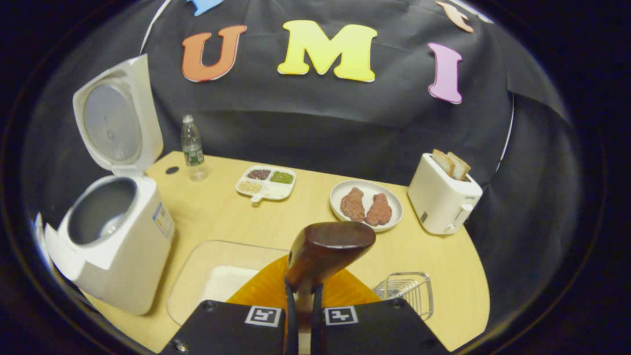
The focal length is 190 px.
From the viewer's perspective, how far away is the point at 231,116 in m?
0.66

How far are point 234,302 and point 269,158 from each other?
0.71 metres

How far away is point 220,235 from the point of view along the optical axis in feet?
1.12

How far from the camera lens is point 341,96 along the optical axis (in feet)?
2.05

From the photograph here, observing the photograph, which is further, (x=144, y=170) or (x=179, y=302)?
(x=144, y=170)

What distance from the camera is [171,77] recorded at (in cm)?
52.9

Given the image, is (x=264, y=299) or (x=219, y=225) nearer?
(x=264, y=299)

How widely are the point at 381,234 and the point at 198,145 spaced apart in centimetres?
55.6

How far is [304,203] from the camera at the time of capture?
1.561 ft

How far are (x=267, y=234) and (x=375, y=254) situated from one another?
0.23 m

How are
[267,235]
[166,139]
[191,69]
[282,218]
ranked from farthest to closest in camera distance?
[166,139]
[191,69]
[282,218]
[267,235]

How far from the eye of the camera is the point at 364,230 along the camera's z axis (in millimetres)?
73

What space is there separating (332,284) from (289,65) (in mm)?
729

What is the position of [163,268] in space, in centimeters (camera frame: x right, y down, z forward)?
(-26.2, 18.2, 20.5)

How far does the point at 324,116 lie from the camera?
66.0 cm

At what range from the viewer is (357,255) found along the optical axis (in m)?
0.07

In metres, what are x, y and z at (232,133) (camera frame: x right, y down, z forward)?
(-0.335, -0.207, 0.698)
